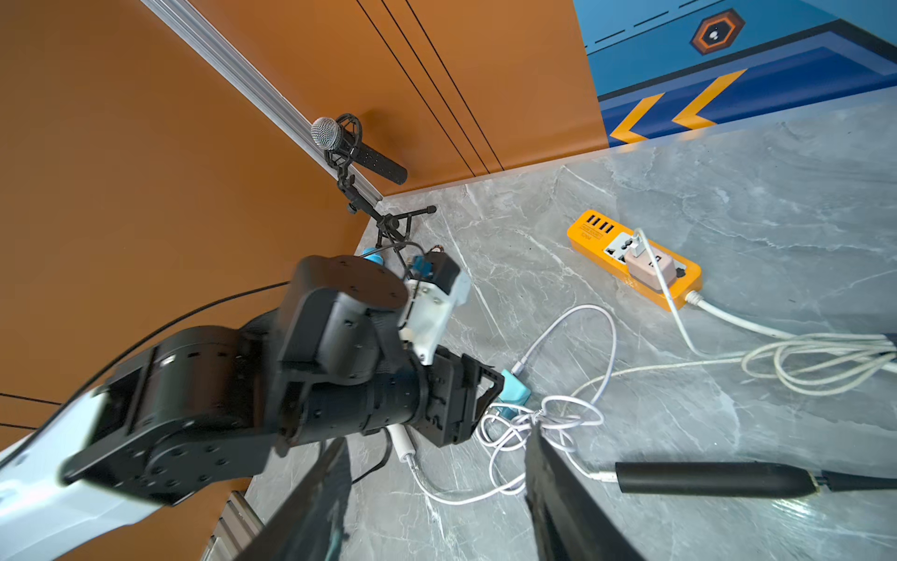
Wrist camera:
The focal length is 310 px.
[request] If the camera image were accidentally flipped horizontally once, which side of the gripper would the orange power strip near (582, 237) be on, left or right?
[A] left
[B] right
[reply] [A]
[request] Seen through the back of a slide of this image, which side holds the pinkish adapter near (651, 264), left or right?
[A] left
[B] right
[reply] [A]
